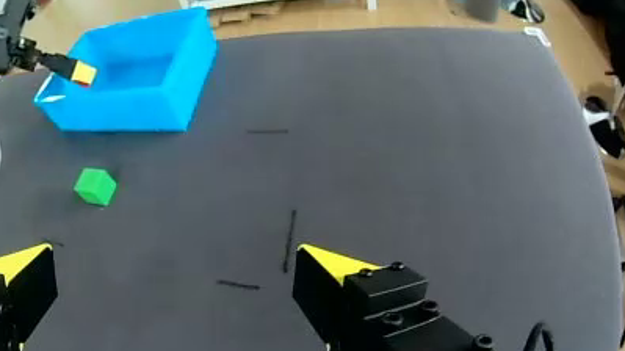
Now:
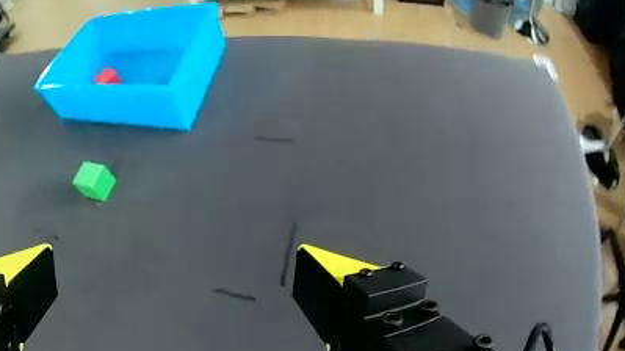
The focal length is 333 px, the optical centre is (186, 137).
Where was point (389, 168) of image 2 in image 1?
[385, 150]
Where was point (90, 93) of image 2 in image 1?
[87, 102]
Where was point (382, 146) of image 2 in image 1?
[377, 130]
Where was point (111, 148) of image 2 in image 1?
[111, 154]
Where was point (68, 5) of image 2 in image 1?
[65, 25]
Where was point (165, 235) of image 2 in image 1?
[165, 234]
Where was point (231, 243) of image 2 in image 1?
[231, 236]
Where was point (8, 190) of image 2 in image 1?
[13, 202]
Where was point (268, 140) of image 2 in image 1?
[263, 133]
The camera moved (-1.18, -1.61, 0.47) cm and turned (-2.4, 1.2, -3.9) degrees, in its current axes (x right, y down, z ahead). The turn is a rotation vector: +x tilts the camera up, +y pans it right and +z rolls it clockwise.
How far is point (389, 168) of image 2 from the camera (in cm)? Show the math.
Same point in image 1: (385, 150)
Lens distortion: too large to triangulate
Depth ≈ 27.5 cm
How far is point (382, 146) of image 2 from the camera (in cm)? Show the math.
Same point in image 1: (377, 130)
Lens distortion: too large to triangulate
Depth ≈ 29.1 cm
